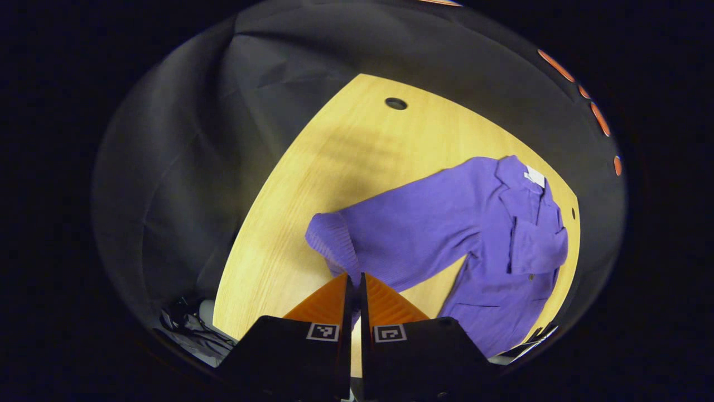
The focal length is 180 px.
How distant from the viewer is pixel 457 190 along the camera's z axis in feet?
0.891

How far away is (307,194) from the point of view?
0.848 feet

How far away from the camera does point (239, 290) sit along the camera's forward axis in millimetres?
200

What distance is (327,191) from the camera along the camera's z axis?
0.860 ft

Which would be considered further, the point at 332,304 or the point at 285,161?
the point at 285,161

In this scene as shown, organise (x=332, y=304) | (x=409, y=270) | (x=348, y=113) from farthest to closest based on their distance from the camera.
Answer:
(x=348, y=113) → (x=409, y=270) → (x=332, y=304)

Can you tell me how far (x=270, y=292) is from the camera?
205mm

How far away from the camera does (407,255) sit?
0.234 meters

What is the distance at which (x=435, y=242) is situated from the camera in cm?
24.1

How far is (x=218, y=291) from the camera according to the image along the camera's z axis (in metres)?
0.193

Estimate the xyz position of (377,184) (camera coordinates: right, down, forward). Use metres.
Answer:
(0.031, -0.034, 0.269)

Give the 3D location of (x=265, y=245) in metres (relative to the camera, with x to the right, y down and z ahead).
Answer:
(-0.132, 0.069, 0.229)

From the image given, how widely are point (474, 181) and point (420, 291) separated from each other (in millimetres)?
239

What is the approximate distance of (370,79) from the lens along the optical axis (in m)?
0.379

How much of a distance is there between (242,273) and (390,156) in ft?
1.055

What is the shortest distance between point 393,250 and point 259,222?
7.99 inches

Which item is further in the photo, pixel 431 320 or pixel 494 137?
pixel 494 137

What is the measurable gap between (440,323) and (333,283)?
8.5cm

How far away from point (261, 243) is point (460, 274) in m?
0.305

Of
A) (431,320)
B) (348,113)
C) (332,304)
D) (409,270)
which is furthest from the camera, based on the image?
(348,113)

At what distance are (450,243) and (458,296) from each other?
0.101 meters

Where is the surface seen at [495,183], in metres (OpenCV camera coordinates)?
(0.279, -0.047, 0.280)
